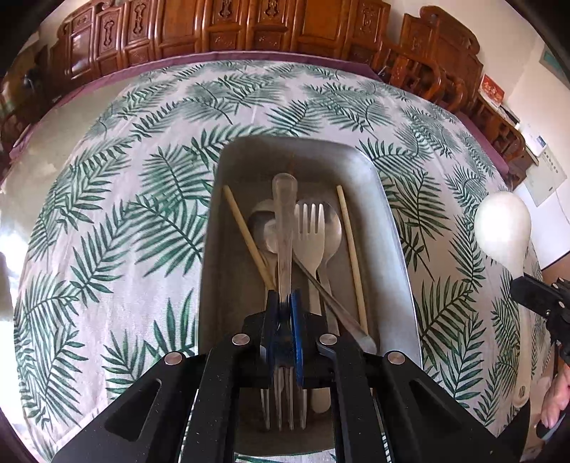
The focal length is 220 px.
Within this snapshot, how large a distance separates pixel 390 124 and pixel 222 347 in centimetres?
39.3

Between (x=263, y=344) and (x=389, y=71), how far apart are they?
1.145m

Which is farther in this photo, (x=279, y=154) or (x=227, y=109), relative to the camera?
(x=227, y=109)

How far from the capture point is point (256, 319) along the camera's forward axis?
0.095m

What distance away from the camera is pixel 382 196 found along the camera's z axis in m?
0.148

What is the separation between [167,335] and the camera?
5.17 inches

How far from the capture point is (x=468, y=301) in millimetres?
174

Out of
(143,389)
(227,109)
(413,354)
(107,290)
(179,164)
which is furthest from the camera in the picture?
(227,109)

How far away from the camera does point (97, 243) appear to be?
15.2 centimetres

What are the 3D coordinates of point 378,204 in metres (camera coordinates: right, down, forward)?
(0.071, -0.029, 0.152)

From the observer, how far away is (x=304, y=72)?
36.7 cm

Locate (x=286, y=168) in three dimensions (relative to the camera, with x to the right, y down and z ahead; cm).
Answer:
(0.2, -6.5, 18.6)

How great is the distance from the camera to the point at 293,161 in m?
0.179

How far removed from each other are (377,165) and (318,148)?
0.375 ft

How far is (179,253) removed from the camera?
0.528 ft

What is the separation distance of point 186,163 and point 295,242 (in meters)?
0.149

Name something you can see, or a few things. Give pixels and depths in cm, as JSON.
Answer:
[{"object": "grey tray", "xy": [380, 237], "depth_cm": 15.1}, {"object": "metal fork", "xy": [284, 228], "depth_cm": 15.0}, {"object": "pale fork", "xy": [310, 232], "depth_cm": 15.6}]
